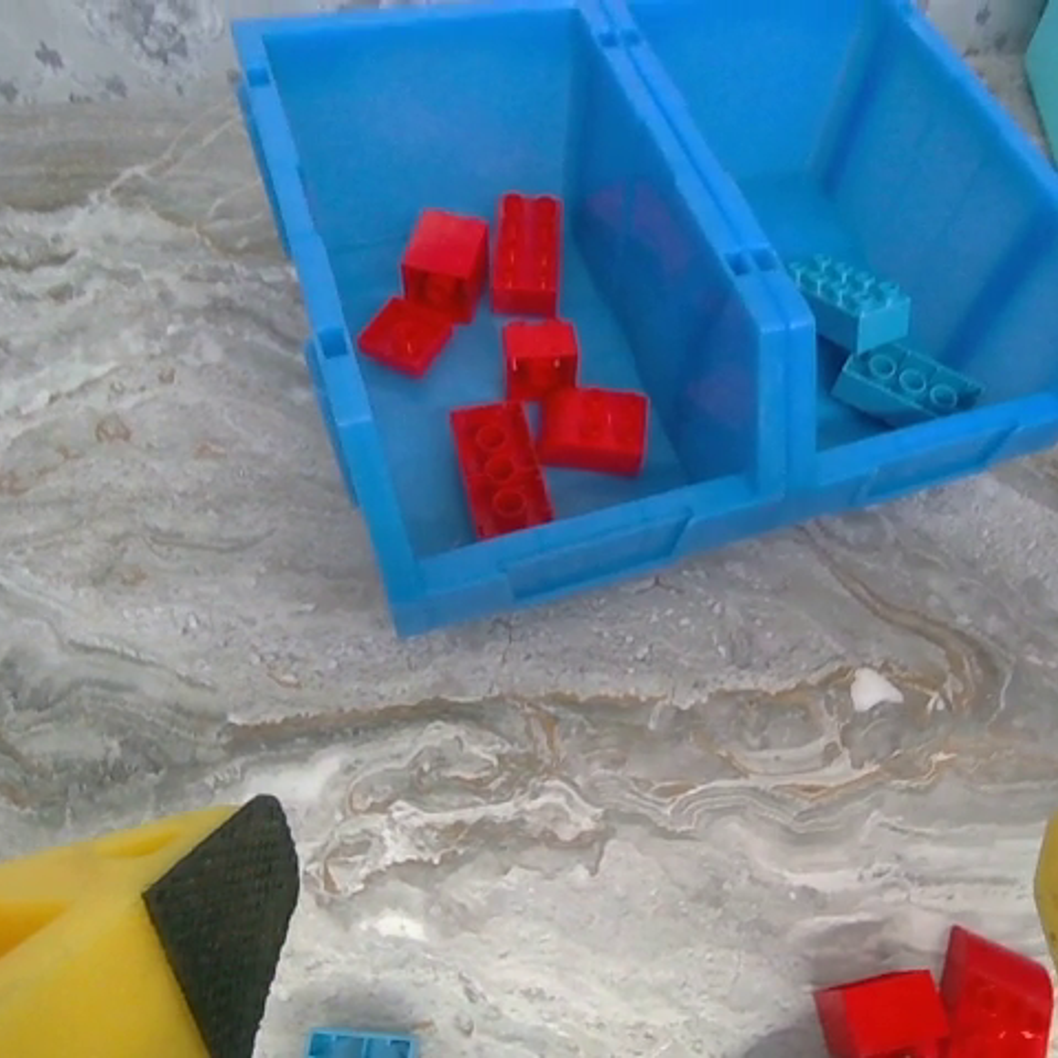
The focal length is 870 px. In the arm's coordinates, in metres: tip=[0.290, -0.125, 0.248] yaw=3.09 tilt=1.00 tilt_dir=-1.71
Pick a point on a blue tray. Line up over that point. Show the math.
Blue tray: at (578, 115)
Where the gripper would land: (566, 992)
Gap right in the image ≈ -0.016 m
Gap up in the image ≈ 0.356 m
Image right, in the arm's axes = (cos(yaw), sin(yaw)) = (cos(3.09), sin(3.09)) = (-0.999, 0.052)
Image up, in the arm's axes = (-sin(yaw), cos(yaw)) = (-0.052, -0.999)
Move = gap right × image right + gap up × image up = -0.016 × (-0.999, 0.052) + 0.356 × (-0.052, -0.999) = (-0.003, -0.356) m
Goal = tip + move = (0.290, -0.125) + (-0.003, -0.356) = (0.287, -0.481) m
Distance to move = √((-0.003)² + (-0.356)²) = 0.356 m
Lined up before moving (within 0.02 m)? 0.356 ≥ 0.02, so no
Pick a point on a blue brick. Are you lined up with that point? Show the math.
Blue brick: at (862, 309)
Where the gripper would land: (566, 992)
Gap right in the image ≈ 0.119 m
Gap up in the image ≈ 0.276 m
Image right, in the arm's axes = (cos(yaw), sin(yaw)) = (cos(3.09), sin(3.09)) = (-0.999, 0.052)
Image up, in the arm's axes = (-sin(yaw), cos(yaw)) = (-0.052, -0.999)
Move = gap right × image right + gap up × image up = 0.119 × (-0.999, 0.052) + 0.276 × (-0.052, -0.999) = (-0.133, -0.270) m
Goal = tip + move = (0.290, -0.125) + (-0.133, -0.270) = (0.157, -0.395) m
Distance to move = √((-0.133)² + (-0.270)²) = 0.301 m
Lined up (within 0.02 m)? 0.301 ≥ 0.02, so no
